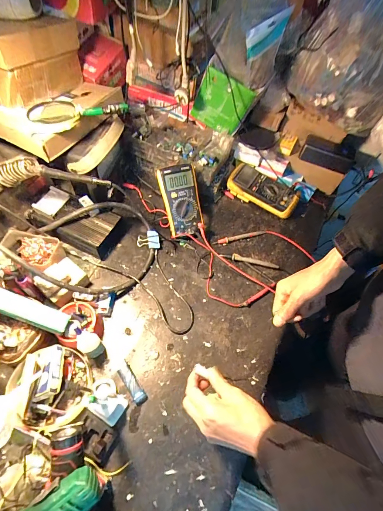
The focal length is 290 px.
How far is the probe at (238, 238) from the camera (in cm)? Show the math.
Edge pixels: (217, 244), (265, 230)
Actual size ≈ 12.6 cm
Size in the image = sqrt((265 - 217)^2 + (244 - 230)^2) = 50 px
Depth = focal length * actual size / size in the image = 290 * 12.6 / 50 = 73.1 cm
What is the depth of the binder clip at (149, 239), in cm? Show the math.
Edge pixels: (137, 240), (160, 240)
Actual size ≈ 5.5 cm
Size in the image = 160 - 137 = 23 px
Depth = focal length * actual size / size in the image = 290 * 5.5 / 23 = 69.3 cm
